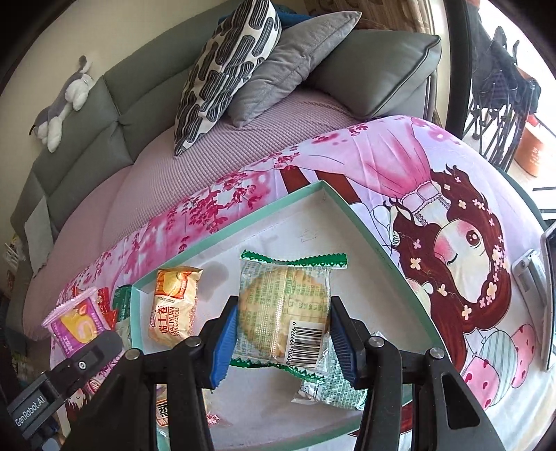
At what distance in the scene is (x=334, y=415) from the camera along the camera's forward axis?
0.134 meters

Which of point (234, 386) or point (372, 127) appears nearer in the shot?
point (234, 386)

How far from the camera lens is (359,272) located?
0.641ft

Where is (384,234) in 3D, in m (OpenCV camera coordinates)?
(0.109, -0.011, 0.209)

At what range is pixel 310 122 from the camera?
371 mm

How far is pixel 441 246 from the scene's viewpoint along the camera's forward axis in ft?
0.581

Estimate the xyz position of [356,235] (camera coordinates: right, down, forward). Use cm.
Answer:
(7.5, -1.0, 20.7)

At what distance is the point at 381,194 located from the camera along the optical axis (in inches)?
9.26

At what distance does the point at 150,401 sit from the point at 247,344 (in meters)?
0.059

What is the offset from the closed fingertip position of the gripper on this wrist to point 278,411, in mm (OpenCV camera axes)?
(-4, 112, 18)

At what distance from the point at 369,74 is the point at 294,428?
0.542m

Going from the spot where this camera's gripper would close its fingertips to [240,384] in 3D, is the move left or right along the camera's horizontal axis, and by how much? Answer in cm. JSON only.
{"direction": "left", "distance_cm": 4.0}

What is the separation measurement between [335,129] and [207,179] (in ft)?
0.870

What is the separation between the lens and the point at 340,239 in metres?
0.219

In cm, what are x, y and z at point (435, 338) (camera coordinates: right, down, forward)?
(11.9, 7.2, 12.3)

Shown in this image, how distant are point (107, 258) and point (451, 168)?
642mm

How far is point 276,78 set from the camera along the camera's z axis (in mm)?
351

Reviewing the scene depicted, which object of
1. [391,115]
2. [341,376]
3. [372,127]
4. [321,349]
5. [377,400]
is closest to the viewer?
[377,400]

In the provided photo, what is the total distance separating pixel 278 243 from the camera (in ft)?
0.793

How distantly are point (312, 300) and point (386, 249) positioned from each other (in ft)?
0.430

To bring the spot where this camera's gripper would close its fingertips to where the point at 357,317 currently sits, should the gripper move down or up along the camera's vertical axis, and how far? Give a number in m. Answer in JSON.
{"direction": "down", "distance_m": 0.028}

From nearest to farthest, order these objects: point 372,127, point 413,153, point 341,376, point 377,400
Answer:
point 377,400, point 341,376, point 413,153, point 372,127

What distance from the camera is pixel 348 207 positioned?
20.6 cm

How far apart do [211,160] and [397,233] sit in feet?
1.170

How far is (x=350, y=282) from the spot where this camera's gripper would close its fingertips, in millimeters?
91

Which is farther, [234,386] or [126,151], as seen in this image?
[126,151]

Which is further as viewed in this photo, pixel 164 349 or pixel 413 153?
pixel 413 153
